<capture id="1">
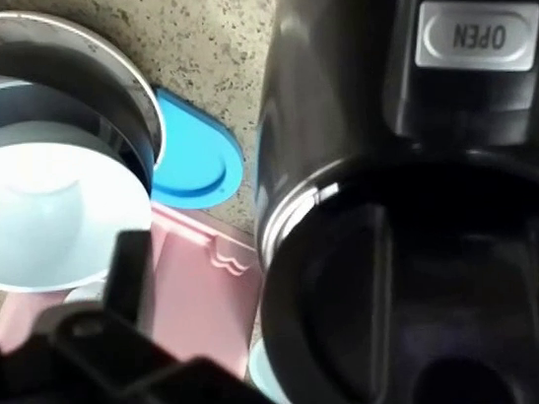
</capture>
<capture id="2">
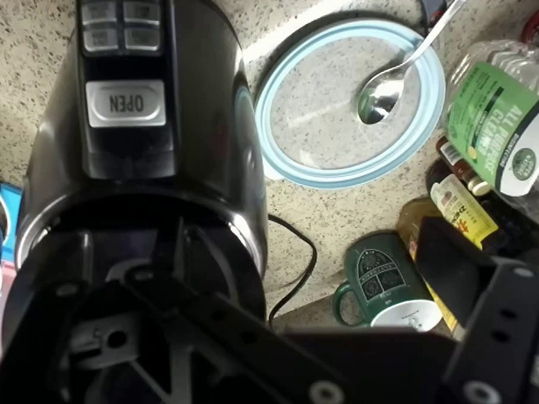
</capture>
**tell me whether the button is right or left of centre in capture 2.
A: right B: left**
B

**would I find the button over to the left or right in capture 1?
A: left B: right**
B

